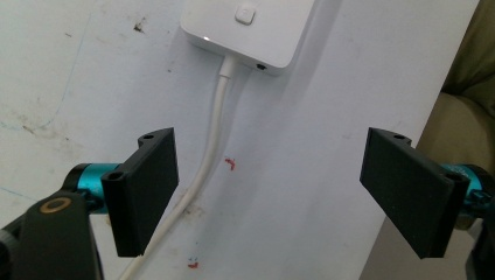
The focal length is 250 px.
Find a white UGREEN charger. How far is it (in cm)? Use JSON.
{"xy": [251, 29], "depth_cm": 18.2}
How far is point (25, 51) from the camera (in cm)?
20.9
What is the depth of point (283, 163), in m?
0.219
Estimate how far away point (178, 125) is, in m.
0.216
